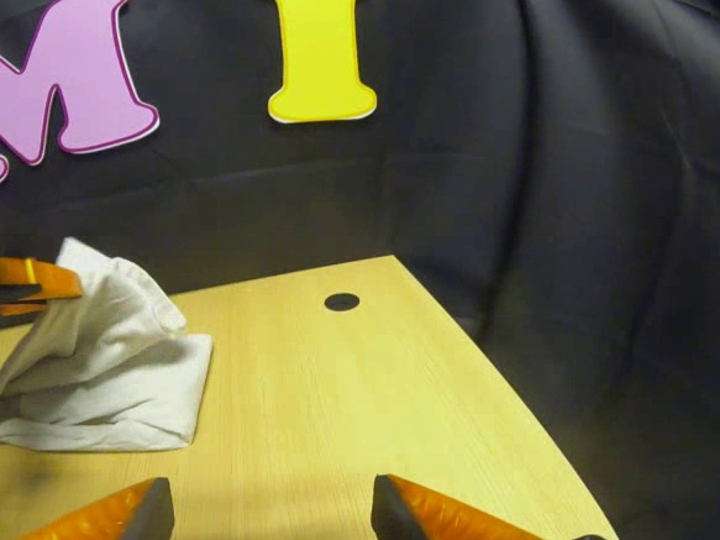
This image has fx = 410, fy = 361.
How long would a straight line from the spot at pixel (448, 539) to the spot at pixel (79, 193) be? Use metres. Roughly 0.64m.
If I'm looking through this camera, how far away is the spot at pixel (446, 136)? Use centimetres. Roughly 64cm.
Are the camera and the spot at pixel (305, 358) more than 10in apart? Yes.
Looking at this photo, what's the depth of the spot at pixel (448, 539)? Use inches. Roughly 3in.
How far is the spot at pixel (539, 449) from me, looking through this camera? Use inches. Roughly 13in.
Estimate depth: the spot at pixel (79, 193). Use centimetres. Roughly 48cm.
